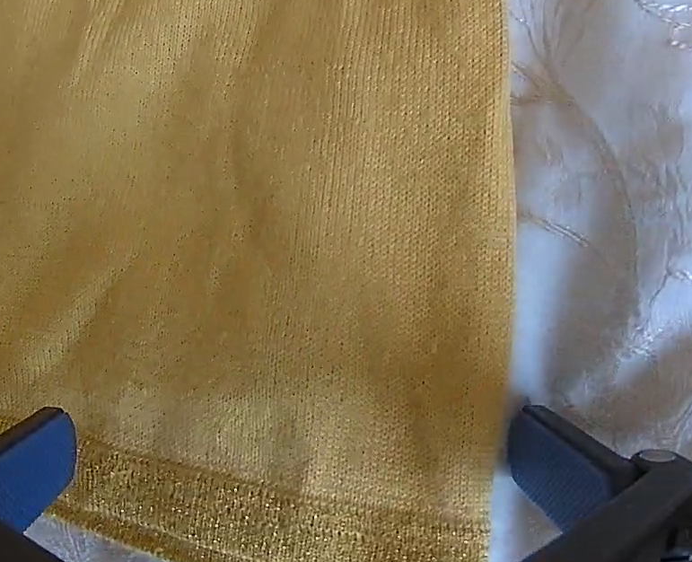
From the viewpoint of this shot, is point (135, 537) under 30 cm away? Yes
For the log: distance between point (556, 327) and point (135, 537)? About 10.4 cm.
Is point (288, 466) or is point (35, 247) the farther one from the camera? Point (35, 247) lies farther out.
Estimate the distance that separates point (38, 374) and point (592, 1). ~15.7 cm
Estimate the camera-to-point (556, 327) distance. It's about 12.3 cm away.
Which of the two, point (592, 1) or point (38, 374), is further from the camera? That would be point (38, 374).
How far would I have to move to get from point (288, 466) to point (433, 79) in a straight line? That's roughly 8.5 cm.
